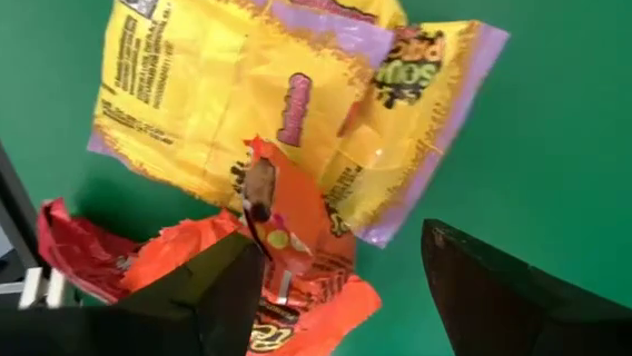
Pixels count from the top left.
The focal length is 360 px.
Q1. Is it the spot at (494, 167) or the orange-red packet seen at (290, 254) that's farther from the camera?
A) the spot at (494, 167)
B) the orange-red packet seen at (290, 254)
A1. A

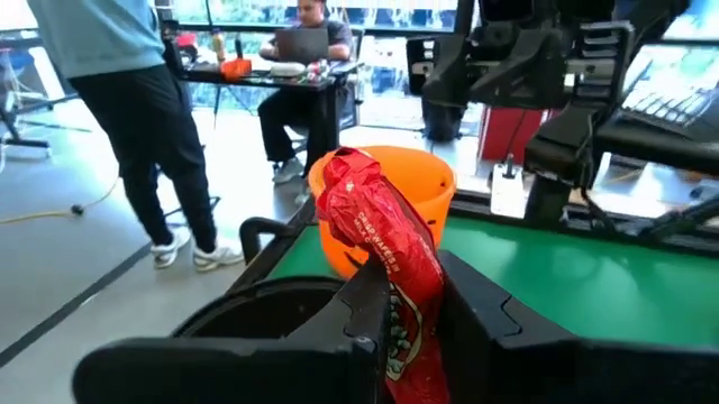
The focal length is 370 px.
Q2. Is it the crinkled red candy packet seen at (407, 249) or the spot at (536, 21) that's farther from the camera?
A) the spot at (536, 21)
B) the crinkled red candy packet seen at (407, 249)
A2. A

